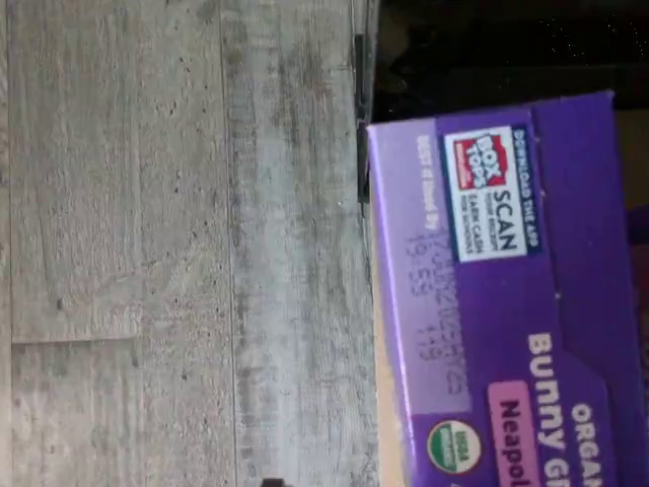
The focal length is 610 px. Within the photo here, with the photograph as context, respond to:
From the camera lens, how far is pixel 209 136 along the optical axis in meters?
0.397

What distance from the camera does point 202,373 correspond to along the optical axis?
0.388 m

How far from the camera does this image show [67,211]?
1.302 feet

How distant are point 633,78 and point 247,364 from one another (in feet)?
0.869

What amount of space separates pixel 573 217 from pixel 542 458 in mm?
45

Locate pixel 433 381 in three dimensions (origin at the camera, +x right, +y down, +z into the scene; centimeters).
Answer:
(1.9, 2.4, 11.6)

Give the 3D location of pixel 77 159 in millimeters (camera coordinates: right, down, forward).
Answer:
(-166, -61, 399)

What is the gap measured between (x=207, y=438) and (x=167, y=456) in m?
0.027

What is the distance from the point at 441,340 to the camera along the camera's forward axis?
11.6cm

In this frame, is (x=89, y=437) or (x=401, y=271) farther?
(x=89, y=437)

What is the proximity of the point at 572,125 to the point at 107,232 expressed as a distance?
33.8cm

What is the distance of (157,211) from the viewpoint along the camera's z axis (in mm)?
395

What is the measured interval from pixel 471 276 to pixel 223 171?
302mm

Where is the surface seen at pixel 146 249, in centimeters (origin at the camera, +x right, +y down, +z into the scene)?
(-12.0, -0.3, 39.4)

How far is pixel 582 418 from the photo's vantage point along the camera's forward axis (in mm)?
113

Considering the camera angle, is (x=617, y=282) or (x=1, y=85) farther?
(x=1, y=85)

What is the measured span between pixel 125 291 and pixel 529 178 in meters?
0.327

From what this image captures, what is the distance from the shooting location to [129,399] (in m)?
0.388

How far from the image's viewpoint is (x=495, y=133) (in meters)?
0.116

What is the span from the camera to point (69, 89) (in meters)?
0.402

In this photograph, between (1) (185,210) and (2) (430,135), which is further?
(1) (185,210)
